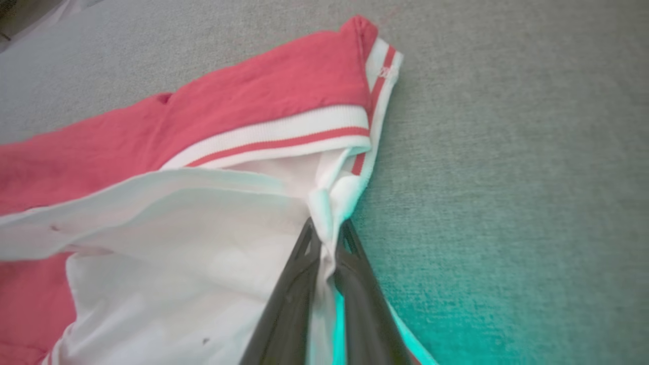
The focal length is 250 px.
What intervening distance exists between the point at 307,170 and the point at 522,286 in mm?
90

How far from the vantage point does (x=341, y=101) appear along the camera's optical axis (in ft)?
0.333

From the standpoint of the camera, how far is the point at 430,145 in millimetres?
106

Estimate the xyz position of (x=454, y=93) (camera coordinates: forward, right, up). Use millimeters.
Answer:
(110, 58, 49)

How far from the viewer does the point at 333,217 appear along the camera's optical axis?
91 mm

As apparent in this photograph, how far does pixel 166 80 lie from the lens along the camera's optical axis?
0.154 meters

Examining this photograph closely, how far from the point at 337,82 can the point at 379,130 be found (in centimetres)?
2.7

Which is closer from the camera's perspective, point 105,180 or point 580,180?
point 580,180

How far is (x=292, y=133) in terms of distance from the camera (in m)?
0.103

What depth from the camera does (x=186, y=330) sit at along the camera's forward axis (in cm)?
9.6

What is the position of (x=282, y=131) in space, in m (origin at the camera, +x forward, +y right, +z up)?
(0.104, -0.018, 0.030)

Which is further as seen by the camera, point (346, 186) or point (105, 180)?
point (105, 180)

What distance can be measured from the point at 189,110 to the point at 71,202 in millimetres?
65

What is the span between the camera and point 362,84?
0.104m

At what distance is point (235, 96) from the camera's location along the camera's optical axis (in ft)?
0.381

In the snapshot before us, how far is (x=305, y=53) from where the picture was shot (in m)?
0.115

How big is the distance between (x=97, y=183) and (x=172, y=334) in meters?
0.089

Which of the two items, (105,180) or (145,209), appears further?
(105,180)

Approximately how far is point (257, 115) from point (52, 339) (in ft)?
0.492

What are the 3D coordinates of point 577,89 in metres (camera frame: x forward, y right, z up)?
(0.100, 0.106, 0.048)

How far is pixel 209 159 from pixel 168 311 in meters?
0.065
